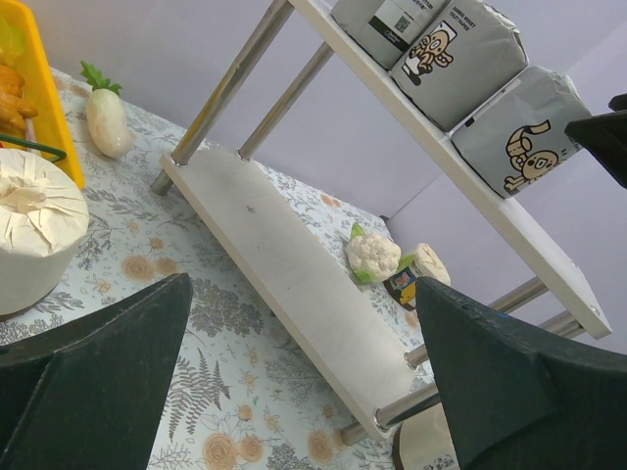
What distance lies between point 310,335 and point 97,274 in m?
0.271

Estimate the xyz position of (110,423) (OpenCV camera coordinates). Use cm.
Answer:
(-4.7, 4.4, 9.1)

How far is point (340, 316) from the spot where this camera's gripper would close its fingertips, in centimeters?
45.0

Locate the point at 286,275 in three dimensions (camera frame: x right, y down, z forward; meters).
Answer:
(-0.028, 0.054, 0.563)

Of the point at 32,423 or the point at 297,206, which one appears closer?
the point at 32,423

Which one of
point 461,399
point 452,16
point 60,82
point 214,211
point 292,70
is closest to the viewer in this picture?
point 461,399

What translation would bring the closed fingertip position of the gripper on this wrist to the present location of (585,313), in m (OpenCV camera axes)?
(0.258, 0.051, 0.199)

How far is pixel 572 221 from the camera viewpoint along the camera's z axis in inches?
32.46

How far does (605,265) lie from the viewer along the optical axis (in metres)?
0.761

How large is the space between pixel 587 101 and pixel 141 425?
3.565 feet

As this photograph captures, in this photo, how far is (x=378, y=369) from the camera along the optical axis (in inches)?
22.20

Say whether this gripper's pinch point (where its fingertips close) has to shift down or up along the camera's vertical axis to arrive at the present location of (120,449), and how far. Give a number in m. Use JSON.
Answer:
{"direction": "down", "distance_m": 0.035}

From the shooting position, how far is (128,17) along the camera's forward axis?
0.610 m

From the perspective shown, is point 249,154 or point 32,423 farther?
point 249,154

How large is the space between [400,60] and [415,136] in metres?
0.126

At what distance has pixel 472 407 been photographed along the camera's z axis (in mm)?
99

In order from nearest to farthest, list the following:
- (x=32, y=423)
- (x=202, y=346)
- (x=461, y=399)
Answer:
(x=32, y=423)
(x=461, y=399)
(x=202, y=346)

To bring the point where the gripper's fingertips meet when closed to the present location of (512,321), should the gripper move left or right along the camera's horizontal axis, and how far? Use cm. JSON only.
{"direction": "right", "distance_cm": 5.4}

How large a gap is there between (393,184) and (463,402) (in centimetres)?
102.1

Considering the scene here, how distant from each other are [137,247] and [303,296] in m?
0.235

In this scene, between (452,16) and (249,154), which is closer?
(452,16)

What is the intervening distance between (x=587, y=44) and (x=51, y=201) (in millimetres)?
1103

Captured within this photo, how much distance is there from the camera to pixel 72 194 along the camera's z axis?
349 millimetres

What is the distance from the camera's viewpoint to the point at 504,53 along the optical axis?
392 mm

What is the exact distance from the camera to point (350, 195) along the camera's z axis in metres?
1.066

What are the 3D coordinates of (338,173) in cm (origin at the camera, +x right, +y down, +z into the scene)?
(8.4, -16.8, 99.5)

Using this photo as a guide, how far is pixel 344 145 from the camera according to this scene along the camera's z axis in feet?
3.053
